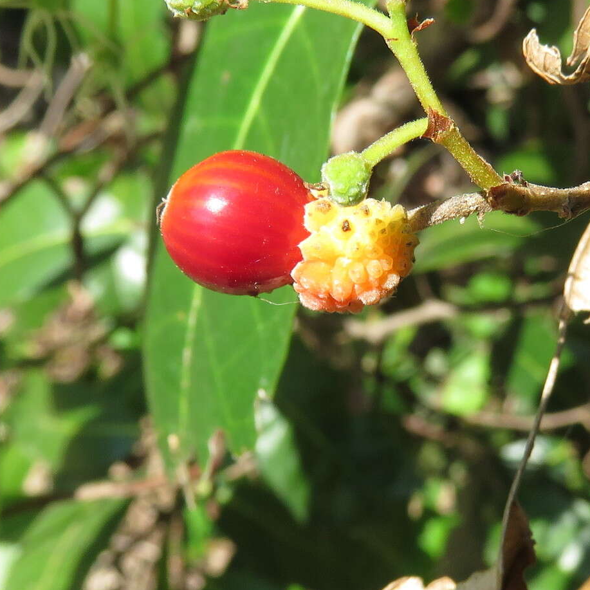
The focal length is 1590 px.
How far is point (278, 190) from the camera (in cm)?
11.4
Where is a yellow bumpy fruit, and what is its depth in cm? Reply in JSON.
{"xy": [352, 255], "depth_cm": 10.8}
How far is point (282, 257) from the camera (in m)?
0.115
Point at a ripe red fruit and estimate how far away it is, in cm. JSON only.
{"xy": [236, 222], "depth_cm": 11.3}
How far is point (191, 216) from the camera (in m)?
0.114
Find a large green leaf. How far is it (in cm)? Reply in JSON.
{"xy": [282, 120], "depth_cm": 15.2}
